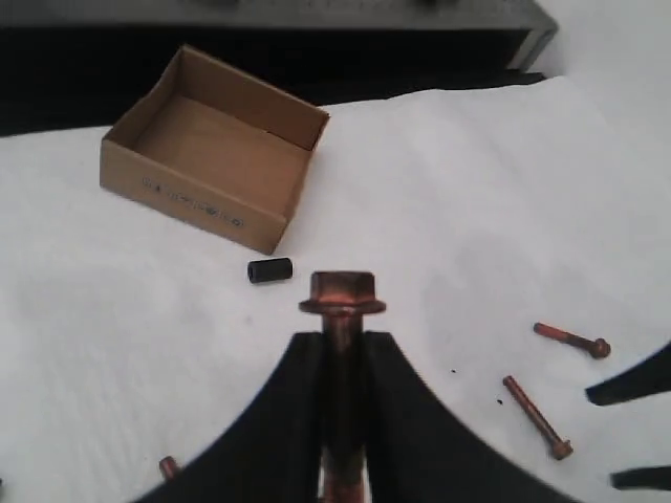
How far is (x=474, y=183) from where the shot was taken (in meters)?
0.58

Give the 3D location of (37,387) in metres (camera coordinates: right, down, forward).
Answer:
(-0.181, 0.096, 0.317)

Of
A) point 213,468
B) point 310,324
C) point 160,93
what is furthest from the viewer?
point 160,93

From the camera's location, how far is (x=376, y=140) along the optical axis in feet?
1.87

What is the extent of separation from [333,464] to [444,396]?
1.068 feet

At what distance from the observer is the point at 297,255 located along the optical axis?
441 mm

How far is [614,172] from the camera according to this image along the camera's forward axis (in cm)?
69.8

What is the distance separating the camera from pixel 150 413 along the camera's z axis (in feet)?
1.08

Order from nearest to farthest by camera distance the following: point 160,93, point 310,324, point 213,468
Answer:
point 213,468 → point 310,324 → point 160,93

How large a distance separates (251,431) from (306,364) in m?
0.02

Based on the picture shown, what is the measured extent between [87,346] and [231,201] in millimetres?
138

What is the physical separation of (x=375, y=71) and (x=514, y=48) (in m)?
0.26

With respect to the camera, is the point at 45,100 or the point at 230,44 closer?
the point at 45,100

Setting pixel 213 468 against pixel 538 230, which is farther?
pixel 538 230

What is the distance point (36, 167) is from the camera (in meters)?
0.40

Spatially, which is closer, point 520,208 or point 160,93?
point 160,93

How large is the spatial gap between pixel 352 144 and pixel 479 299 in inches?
8.11

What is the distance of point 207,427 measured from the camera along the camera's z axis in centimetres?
33.8

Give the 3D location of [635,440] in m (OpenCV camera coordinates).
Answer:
(0.258, 0.182, 0.449)

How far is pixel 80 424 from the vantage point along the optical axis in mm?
314

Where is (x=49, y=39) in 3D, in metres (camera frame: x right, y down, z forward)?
(-0.229, -0.152, 0.419)

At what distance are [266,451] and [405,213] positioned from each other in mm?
455

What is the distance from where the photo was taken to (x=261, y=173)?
47.9cm
